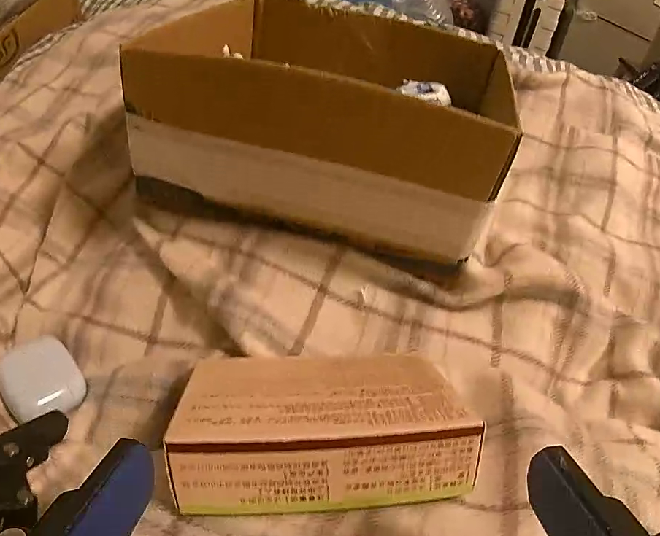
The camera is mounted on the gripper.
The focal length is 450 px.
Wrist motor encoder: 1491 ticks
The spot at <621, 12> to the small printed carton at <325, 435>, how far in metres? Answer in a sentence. The direct distance between the spot at <621, 12> and the small printed carton at <325, 435> works out to 2.149 metres.
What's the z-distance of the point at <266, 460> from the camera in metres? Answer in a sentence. From where the picture was taken, the point at <266, 460> is about 0.127 metres away.
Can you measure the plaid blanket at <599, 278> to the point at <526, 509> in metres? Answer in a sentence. The distance separating the plaid blanket at <599, 278> and the point at <526, 509> is roughly 0.203 metres.
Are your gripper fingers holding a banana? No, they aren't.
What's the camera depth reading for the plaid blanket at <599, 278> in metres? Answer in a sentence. Seen from the camera, the plaid blanket at <599, 278> lies at a depth of 0.274 metres.
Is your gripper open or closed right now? My gripper is open, with its fingers spread wide apart.
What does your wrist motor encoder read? 1491 ticks
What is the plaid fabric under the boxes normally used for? Keeping warm in bed
